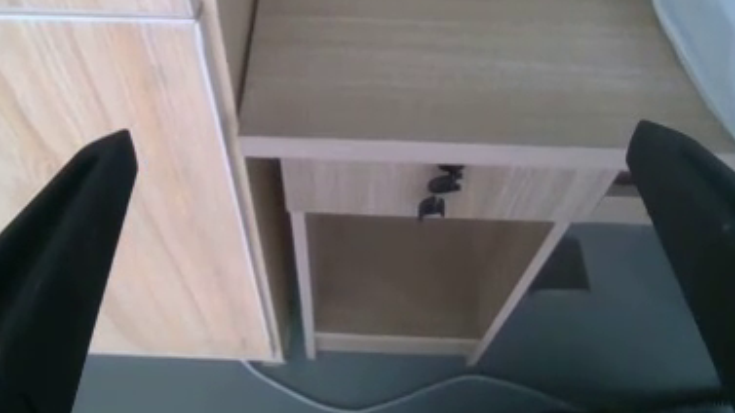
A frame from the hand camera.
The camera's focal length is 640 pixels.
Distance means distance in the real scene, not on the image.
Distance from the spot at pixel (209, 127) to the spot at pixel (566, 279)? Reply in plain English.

In the real scene, the spot at pixel (566, 279) and the spot at pixel (209, 127) are separated by 896 millimetres, point to point.

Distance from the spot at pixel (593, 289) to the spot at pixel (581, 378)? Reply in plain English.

In the real scene, the spot at pixel (581, 378) and the spot at pixel (593, 289) are separated by 173 millimetres, point to point.

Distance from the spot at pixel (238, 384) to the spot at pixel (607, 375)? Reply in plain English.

In the real scene, the spot at pixel (607, 375) and the spot at pixel (238, 384) are separated by 625 millimetres, point to point.

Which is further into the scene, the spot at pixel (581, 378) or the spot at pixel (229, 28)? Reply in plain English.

For the spot at pixel (581, 378) versus the spot at pixel (229, 28), the deeper object is the spot at pixel (581, 378).

